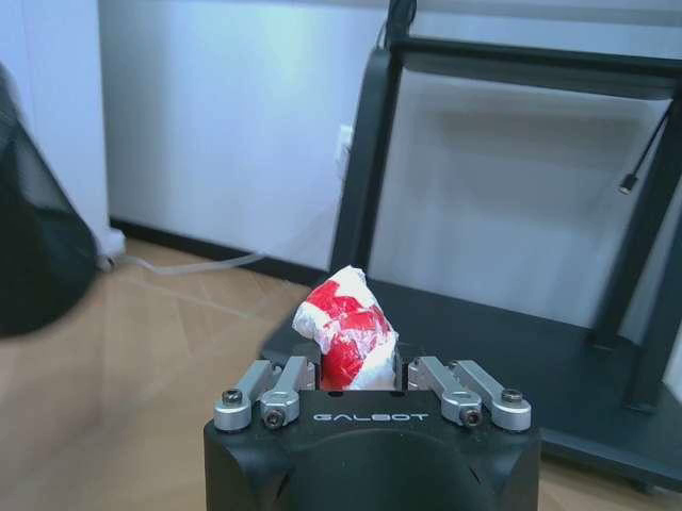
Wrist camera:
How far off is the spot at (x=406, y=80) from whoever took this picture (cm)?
93.2 cm from the camera.

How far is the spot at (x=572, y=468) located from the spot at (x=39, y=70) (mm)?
1152 mm or so.

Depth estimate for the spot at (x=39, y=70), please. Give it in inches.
30.5 in from the camera.

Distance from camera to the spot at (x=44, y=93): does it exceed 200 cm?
No.

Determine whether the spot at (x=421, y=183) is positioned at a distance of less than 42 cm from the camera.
No.

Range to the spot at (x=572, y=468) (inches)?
Roughly 25.2 in from the viewpoint.

